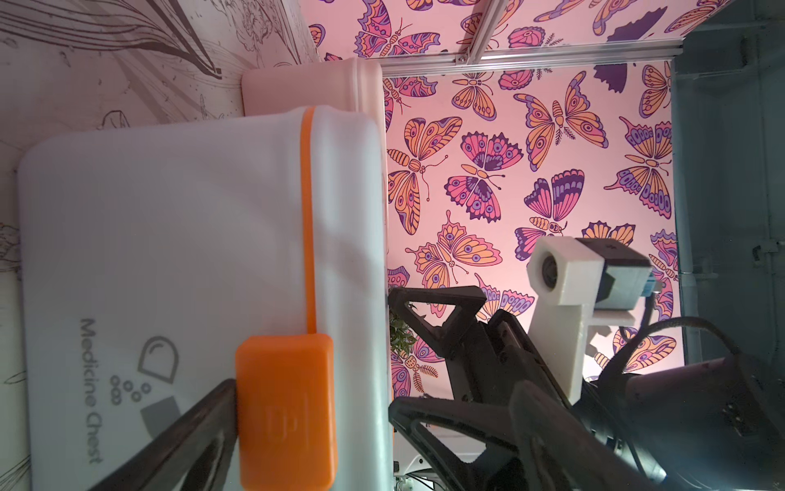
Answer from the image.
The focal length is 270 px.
Lateral shift needed to align the end effector with the orange latch at (284, 408)?
It's 2.8cm left.

